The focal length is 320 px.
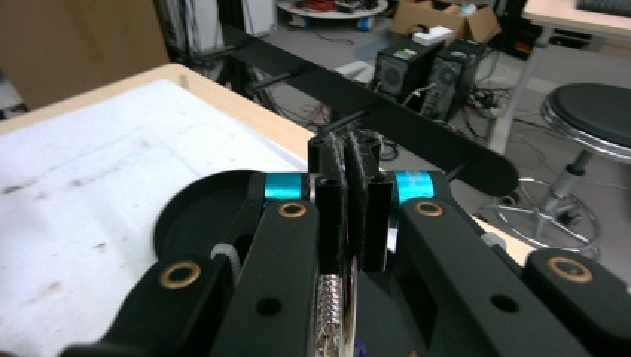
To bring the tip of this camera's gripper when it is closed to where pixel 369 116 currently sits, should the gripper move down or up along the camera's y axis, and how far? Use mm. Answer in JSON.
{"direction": "up", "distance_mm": 45}

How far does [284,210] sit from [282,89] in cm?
207.5

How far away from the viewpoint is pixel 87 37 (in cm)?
152.9

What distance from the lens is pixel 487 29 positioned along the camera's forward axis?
84.23 inches

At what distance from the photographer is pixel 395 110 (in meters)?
0.192

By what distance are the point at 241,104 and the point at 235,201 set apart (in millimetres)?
246

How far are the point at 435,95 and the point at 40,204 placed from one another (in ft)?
5.270

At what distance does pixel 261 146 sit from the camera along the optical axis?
46.4cm

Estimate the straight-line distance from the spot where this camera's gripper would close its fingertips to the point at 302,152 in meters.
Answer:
0.353

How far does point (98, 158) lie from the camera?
0.439 m

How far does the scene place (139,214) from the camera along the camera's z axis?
0.368 m

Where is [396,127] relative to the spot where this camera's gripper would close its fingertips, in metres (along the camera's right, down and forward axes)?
(0.040, -0.037, 0.080)

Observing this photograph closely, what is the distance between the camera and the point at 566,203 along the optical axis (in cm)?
118.0

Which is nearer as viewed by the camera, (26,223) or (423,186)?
(423,186)

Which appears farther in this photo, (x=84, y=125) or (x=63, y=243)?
(x=84, y=125)

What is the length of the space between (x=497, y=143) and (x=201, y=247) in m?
1.546

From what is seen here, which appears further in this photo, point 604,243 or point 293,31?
point 293,31

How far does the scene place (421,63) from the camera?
4.968 feet

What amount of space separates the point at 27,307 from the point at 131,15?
1761 millimetres

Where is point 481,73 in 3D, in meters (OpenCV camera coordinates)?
(1.087, -0.683, 2.103)

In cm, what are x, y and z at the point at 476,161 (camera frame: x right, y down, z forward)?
(8.4, -0.9, 16.8)

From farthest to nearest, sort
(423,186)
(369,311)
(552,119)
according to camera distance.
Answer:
(552,119)
(369,311)
(423,186)

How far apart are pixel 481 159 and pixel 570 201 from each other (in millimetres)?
1320

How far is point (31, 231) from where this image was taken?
1.143 feet

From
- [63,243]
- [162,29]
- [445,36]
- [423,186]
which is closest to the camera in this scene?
[423,186]

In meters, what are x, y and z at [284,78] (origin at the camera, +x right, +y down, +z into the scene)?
(-0.021, -0.070, 0.227)

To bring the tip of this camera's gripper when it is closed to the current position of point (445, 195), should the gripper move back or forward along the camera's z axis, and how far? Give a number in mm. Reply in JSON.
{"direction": "back", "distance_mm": 23}
